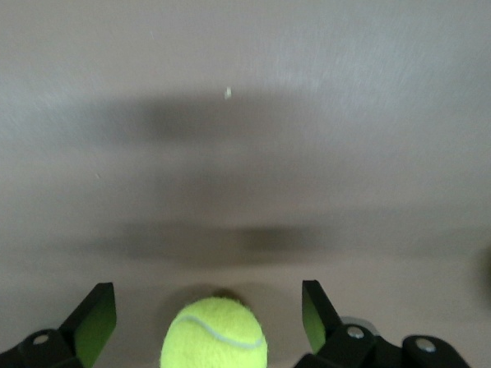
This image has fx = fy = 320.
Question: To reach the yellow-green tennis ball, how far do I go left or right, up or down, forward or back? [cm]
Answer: right 0.3 centimetres; down 3.7 centimetres; forward 1.7 centimetres

